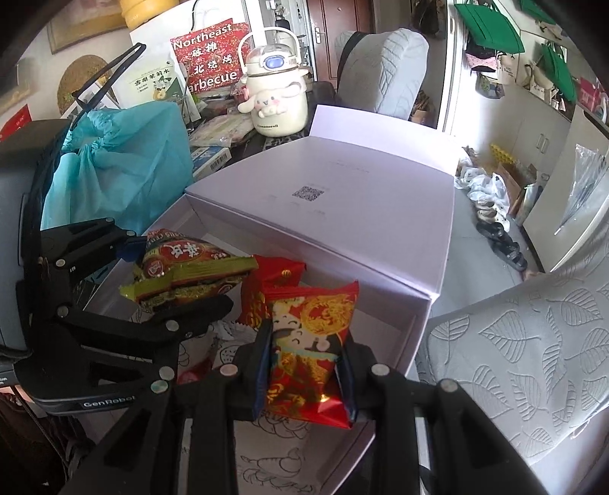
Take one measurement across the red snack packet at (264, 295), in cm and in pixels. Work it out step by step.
True size ≈ 5.3 cm
Opposite edges: (252, 327), (281, 257)
Size in the image = √((281 - 252)² + (327 - 257)²) = 76 px
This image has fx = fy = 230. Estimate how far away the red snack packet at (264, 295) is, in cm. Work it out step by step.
Distance = focal length × true size / size in the image = 230 × 5.3 / 76 = 16.0 cm
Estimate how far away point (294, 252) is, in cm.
16.1
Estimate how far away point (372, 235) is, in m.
0.144
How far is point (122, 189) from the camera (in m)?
0.150
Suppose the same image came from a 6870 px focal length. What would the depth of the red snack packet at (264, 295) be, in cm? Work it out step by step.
Distance = focal length × true size / size in the image = 6870 × 5.3 / 76 = 479.1 cm
